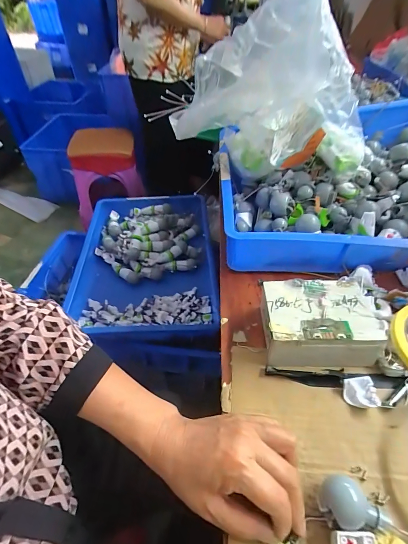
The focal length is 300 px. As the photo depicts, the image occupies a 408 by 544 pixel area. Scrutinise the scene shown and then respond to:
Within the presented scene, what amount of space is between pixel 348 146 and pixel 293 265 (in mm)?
212

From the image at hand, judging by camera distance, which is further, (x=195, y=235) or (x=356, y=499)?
(x=195, y=235)

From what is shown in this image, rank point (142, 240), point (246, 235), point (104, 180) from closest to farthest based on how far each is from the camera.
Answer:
point (246, 235) → point (142, 240) → point (104, 180)

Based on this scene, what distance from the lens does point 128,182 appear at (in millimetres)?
1519

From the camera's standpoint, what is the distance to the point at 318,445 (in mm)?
292

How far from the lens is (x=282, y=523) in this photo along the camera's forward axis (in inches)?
8.79

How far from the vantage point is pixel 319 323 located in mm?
329

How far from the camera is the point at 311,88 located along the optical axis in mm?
419

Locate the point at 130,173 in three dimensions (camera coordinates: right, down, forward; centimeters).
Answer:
(-37.1, -50.0, 152.5)

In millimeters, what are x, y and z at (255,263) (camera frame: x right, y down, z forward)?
(80, -12, 456)

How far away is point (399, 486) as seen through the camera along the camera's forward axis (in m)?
0.266

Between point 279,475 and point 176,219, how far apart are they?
880 mm

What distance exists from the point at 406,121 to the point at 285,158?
30.4 centimetres

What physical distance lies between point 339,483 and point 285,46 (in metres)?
0.580

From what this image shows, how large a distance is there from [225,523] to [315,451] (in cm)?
10.9

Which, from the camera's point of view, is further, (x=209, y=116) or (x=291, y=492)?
(x=209, y=116)

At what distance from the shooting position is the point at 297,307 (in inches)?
13.82

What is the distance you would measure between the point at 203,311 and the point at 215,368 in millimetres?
148

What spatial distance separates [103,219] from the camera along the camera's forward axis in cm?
104.2

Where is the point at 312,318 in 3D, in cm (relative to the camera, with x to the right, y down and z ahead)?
(12.3, 5.3, 33.7)

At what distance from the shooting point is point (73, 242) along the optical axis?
1062 millimetres

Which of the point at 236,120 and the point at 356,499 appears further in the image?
the point at 236,120

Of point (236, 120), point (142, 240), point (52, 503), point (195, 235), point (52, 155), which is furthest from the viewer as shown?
point (52, 155)
